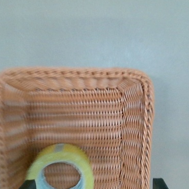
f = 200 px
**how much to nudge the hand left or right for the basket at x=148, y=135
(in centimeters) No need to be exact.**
right: 8 centimeters

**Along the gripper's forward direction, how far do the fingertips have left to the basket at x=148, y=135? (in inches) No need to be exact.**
~6 inches

